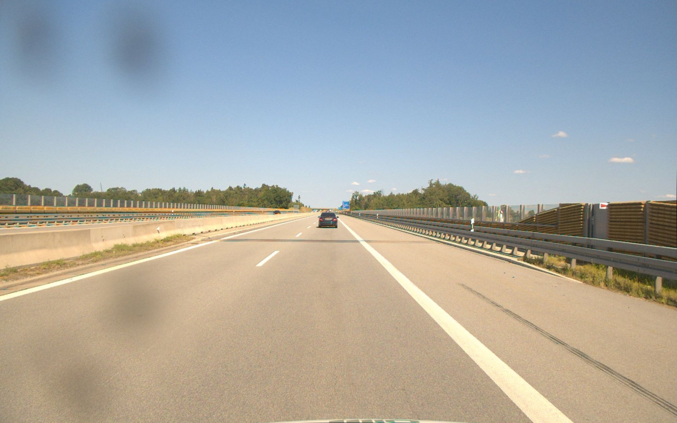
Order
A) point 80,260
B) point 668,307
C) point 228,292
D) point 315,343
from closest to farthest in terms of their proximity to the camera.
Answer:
1. point 315,343
2. point 668,307
3. point 228,292
4. point 80,260

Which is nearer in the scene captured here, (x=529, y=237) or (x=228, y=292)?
(x=228, y=292)

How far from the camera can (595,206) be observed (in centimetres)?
1710

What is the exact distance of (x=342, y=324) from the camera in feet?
25.5

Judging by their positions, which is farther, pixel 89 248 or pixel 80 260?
pixel 89 248

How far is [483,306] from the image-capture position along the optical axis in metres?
9.33

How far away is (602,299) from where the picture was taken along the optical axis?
10.2m

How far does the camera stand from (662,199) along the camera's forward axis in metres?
13.4

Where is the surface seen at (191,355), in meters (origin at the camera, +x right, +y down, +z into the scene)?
(-1.61, 1.49, 6.05)

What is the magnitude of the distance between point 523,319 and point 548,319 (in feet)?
1.42

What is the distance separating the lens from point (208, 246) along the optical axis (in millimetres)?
24275

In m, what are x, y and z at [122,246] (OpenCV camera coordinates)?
(-7.78, 1.28, 19.95)

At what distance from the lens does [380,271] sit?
1471cm

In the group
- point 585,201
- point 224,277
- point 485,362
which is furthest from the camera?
point 585,201

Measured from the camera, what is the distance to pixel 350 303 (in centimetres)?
955

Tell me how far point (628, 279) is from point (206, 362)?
442 inches

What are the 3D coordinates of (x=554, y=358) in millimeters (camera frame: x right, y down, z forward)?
(2237, 1525, 6049)

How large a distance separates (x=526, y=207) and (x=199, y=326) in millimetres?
18341

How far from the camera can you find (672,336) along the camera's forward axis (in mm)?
7265

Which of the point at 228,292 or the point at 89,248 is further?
the point at 89,248

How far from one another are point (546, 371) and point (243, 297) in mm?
5836

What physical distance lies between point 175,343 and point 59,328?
187cm

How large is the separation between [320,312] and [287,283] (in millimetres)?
3522
